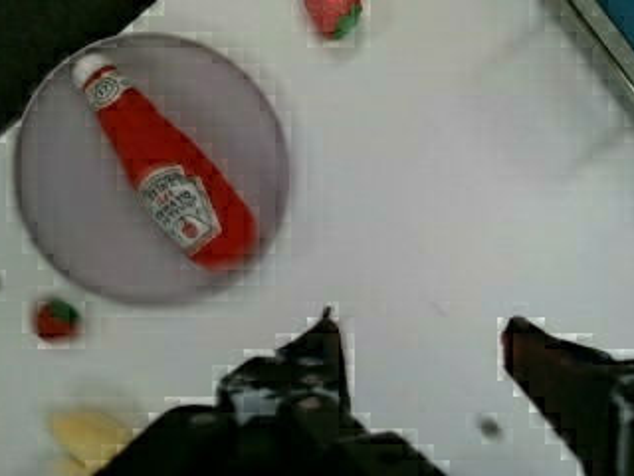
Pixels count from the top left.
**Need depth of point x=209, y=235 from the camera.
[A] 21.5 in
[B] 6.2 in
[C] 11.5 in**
[A]

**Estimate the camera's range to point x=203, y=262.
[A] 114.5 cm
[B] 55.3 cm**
[B]

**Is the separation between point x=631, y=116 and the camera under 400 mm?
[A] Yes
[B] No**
[B]

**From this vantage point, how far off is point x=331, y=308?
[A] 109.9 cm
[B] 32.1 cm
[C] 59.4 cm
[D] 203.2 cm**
[C]

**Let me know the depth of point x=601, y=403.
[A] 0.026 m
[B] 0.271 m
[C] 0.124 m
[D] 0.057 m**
[C]

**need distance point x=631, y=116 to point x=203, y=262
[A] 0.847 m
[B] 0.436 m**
[B]

